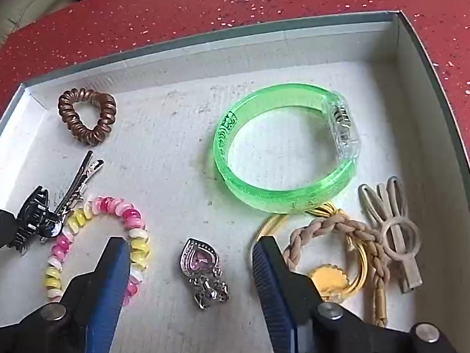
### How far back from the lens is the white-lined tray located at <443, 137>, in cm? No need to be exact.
12cm

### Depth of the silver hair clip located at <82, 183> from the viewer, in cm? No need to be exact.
21cm

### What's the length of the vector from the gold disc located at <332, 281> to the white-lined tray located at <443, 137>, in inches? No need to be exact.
3in

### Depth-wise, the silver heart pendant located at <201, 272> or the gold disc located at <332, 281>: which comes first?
the gold disc

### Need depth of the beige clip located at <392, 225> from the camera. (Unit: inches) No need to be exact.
5in

